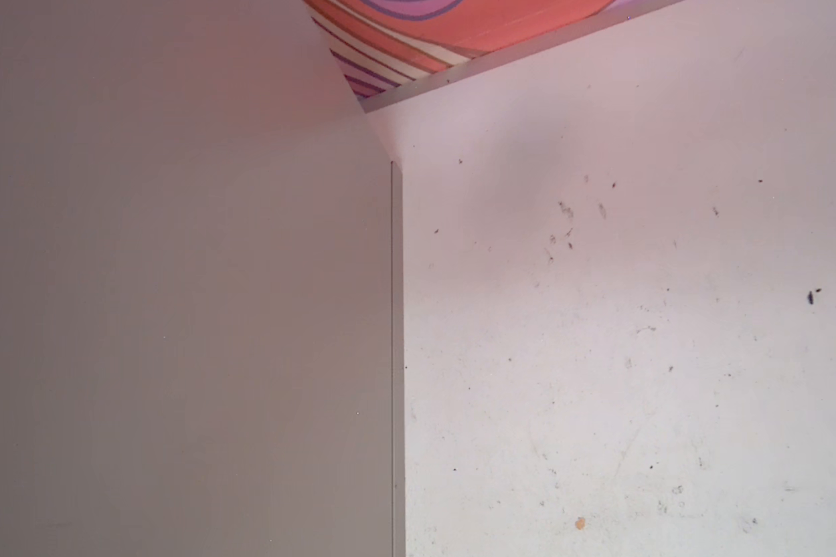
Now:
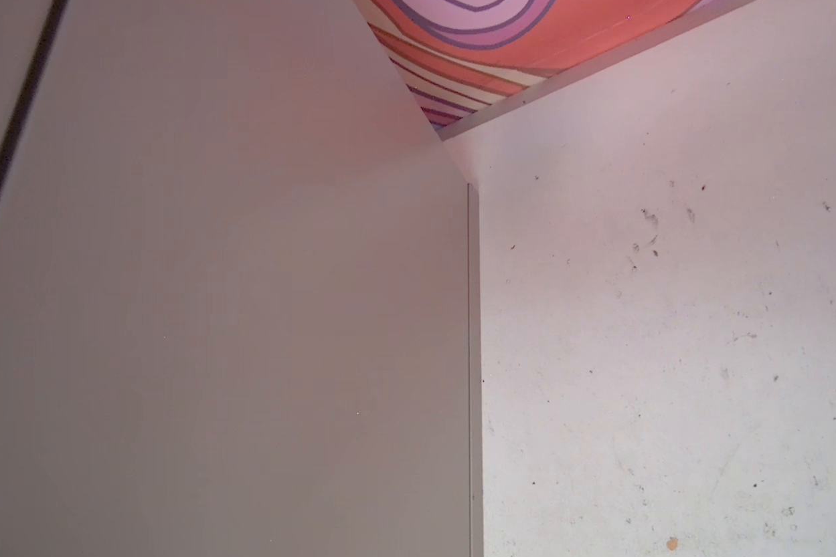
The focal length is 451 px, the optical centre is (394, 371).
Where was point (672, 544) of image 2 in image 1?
[580, 524]
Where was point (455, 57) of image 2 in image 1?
[380, 24]
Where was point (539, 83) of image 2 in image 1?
[463, 63]
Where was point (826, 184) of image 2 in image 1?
[716, 190]
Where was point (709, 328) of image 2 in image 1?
[616, 320]
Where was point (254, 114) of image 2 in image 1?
[145, 60]
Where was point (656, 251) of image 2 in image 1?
[571, 244]
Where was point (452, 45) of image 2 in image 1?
[376, 11]
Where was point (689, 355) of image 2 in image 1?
[598, 345]
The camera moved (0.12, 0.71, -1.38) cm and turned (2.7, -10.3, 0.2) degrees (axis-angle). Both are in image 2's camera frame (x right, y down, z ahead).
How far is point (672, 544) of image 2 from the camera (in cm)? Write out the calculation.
Match in image 1: (580, 524)
Lens distortion: small, but non-square pixels can throw off triangulation
Depth by eye ≈ 28.8 cm
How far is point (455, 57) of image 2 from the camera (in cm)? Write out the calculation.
Match in image 1: (380, 24)
Lens distortion: small, but non-square pixels can throw off triangulation
Depth by eye ≈ 45.2 cm
